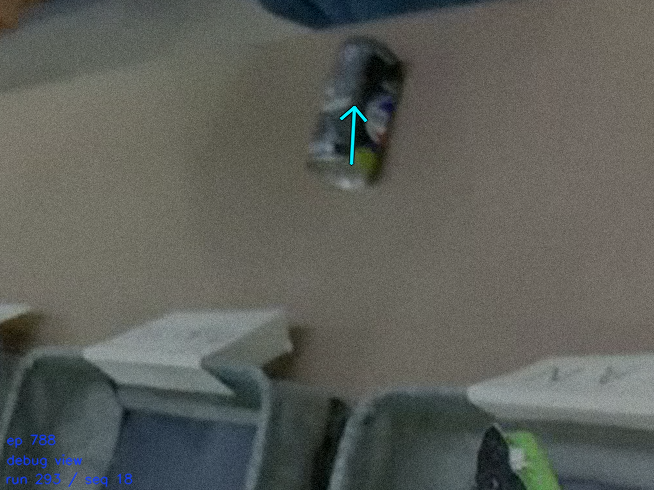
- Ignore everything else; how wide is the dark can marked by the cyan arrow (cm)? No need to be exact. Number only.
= 6
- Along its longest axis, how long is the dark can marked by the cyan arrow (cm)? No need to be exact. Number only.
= 12
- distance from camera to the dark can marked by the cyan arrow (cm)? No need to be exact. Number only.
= 72
